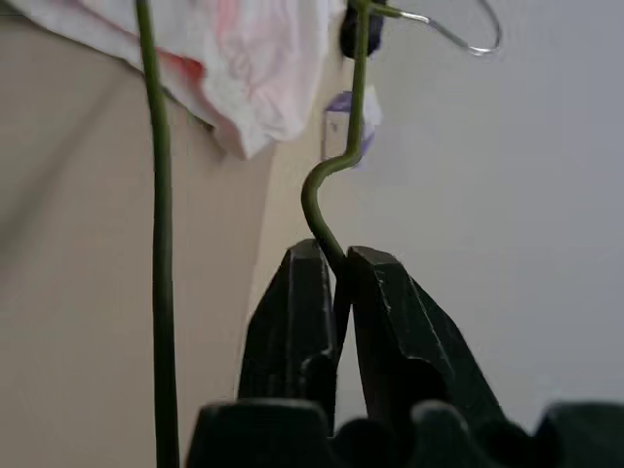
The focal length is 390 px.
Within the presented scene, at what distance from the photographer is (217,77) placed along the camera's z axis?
26.2 cm

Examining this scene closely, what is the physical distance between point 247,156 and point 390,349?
271mm

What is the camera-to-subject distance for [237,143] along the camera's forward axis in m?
0.30

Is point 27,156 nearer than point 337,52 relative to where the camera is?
Yes

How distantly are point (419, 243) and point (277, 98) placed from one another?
0.48m

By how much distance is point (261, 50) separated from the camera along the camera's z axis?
0.32 meters

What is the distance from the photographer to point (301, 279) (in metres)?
0.07

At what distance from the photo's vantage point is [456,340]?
65 mm

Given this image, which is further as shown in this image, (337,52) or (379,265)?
(337,52)

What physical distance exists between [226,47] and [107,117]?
4.38 inches

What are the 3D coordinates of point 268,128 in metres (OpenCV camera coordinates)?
(-0.035, -0.090, 0.332)

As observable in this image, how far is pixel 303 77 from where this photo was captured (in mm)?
374

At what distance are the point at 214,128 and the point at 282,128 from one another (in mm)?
85

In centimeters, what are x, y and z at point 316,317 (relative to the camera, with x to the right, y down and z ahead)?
(0.1, 1.4, 6.4)

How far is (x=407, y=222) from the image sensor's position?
2.462 ft

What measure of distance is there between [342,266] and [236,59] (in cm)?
24.7

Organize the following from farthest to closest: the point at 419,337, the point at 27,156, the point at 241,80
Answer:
the point at 241,80
the point at 27,156
the point at 419,337

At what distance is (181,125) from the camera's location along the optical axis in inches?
10.31

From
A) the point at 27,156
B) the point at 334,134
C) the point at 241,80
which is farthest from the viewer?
the point at 334,134

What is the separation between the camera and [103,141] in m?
0.20

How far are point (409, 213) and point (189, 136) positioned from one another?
552mm

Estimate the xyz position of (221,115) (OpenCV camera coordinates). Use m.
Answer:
(-0.062, -0.083, 0.271)

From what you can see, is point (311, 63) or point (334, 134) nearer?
point (311, 63)
